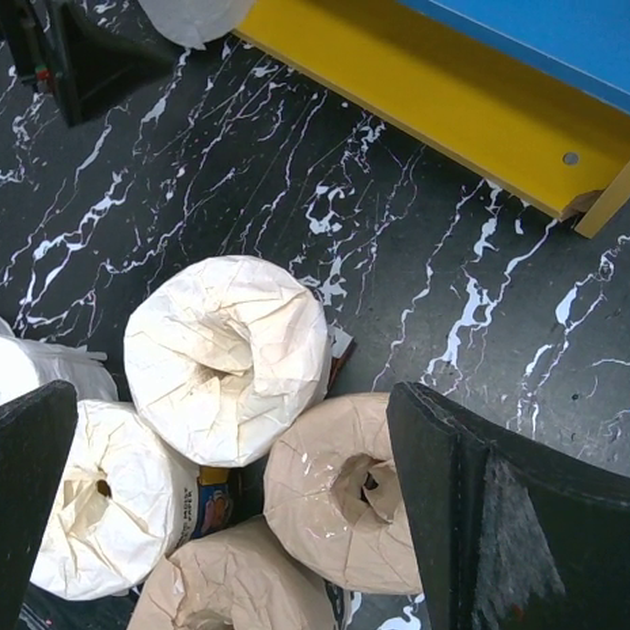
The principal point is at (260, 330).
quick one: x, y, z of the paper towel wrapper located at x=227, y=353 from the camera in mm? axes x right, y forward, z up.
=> (-19, 307, -13)
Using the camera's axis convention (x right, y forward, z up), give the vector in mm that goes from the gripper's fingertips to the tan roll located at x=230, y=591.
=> (-7, 120, -115)
